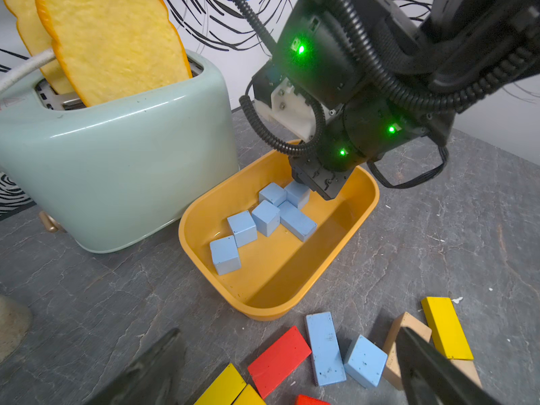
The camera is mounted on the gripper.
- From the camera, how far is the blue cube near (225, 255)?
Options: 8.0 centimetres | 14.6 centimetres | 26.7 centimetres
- 26.7 centimetres
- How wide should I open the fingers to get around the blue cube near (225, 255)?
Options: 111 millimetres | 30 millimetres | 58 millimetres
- 30 millimetres
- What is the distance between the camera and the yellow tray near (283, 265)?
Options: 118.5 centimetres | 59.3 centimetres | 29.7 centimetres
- 29.7 centimetres
